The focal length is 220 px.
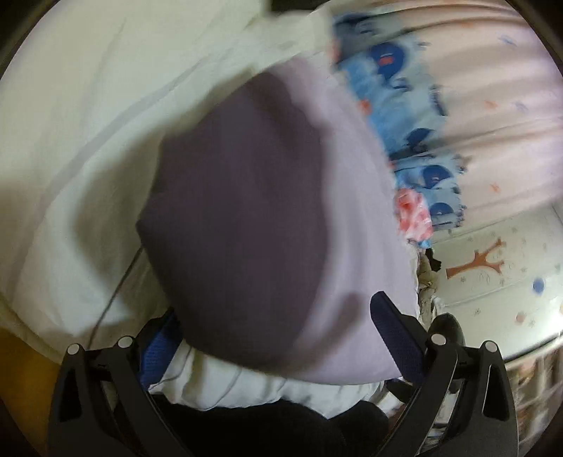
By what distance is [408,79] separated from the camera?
27.74 inches

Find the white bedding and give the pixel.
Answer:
(88, 141)

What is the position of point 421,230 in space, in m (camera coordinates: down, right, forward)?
(-0.023, 0.785, 1.043)

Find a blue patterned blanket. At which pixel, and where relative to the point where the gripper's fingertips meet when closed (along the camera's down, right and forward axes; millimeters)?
[405,105], offset (-686, 622, 691)

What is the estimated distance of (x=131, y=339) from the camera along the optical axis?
61 millimetres

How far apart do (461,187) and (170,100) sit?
156.9cm

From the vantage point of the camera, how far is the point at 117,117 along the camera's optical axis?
0.077 metres

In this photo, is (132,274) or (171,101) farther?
(171,101)

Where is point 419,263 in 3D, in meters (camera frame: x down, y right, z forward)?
(0.169, 0.814, 1.092)

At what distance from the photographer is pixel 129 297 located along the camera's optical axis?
79 millimetres

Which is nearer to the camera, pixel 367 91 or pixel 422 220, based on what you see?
pixel 367 91

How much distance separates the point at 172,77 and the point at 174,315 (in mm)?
155

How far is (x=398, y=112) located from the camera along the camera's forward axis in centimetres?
86.4

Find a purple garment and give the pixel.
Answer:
(239,218)

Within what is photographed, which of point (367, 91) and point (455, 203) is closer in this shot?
point (367, 91)

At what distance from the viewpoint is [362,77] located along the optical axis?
756mm

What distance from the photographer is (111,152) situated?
76 millimetres

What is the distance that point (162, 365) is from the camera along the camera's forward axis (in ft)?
0.221

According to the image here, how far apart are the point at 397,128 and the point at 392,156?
0.202 meters

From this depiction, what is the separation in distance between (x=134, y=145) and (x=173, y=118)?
0.038 meters
